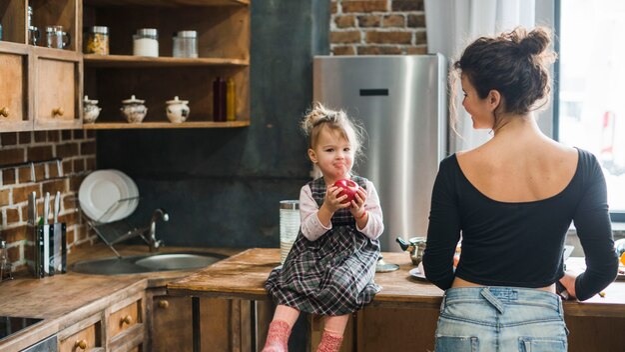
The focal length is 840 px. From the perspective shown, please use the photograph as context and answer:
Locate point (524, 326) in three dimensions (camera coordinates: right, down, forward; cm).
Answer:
(52, 37, 205)

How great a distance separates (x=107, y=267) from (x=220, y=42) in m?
1.20

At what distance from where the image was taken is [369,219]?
2.56 meters

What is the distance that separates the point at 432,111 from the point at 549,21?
0.84 meters

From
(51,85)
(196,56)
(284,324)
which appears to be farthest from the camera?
(196,56)

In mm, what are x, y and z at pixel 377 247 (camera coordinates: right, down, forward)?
(205, 224, 2645)

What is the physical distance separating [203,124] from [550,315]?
2.17m

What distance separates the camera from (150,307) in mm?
3383

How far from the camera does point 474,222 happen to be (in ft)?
6.74

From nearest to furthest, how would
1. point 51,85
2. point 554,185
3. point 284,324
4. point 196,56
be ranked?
1. point 554,185
2. point 284,324
3. point 51,85
4. point 196,56

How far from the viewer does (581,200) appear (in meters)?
2.03

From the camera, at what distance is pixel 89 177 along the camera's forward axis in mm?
4012

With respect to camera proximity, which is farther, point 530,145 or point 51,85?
point 51,85

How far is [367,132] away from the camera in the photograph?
153 inches

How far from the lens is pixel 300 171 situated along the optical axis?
161 inches

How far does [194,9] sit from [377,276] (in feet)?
6.35

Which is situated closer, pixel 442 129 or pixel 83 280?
pixel 83 280

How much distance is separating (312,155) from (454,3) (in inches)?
69.1

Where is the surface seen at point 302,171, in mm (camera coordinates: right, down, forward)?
(-51, -22, 4094)

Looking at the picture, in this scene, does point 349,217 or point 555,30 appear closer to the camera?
point 349,217

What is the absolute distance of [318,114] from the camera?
8.85 feet

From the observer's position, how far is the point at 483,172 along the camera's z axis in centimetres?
203

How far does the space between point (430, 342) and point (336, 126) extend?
1.16m
